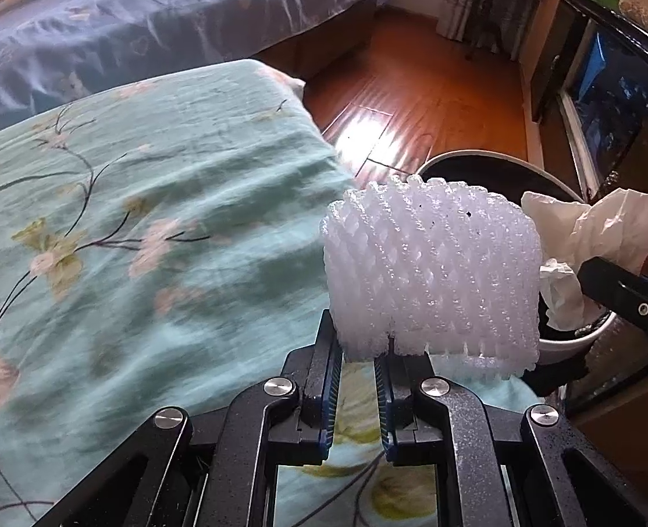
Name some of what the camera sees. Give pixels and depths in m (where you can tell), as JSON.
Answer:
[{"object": "white foam fruit net", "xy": [432, 274]}, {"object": "floral teal bedcover", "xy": [109, 225], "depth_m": 0.198}, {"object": "blue bed", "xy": [138, 21], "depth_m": 0.441}, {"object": "bin", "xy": [487, 163], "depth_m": 0.306}]

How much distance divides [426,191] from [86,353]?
0.173 meters

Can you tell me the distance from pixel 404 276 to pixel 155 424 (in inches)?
2.80

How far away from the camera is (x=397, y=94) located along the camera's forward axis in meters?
1.300

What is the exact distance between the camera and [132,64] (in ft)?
1.518

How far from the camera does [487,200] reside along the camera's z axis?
0.329 ft

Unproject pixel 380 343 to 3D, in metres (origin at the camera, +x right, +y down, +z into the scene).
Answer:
(0.014, 0.021, 0.091)

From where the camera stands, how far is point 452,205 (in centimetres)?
9.7

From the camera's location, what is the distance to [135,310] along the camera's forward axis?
0.167 metres

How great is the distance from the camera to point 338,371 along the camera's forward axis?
9.2 centimetres

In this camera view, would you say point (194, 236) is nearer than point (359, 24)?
Yes

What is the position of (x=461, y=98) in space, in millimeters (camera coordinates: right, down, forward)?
(585, -700, 1344)

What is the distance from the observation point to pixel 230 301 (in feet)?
0.576

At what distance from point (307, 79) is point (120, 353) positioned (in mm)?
1226

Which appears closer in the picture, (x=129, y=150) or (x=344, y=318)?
(x=344, y=318)

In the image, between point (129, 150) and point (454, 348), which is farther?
point (129, 150)

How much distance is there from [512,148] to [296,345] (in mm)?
1299

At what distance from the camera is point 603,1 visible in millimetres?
724
